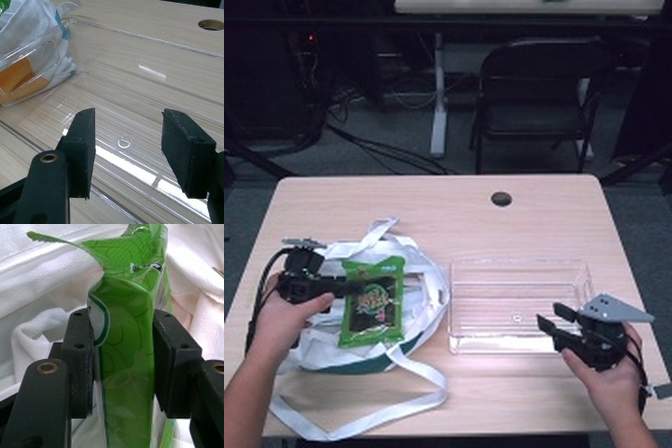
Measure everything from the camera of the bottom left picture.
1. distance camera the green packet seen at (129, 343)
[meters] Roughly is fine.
0.08
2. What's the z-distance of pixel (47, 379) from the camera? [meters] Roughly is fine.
0.07
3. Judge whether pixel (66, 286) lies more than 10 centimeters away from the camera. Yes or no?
yes
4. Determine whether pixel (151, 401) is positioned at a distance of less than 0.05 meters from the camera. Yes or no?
no
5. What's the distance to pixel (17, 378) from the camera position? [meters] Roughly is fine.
0.16
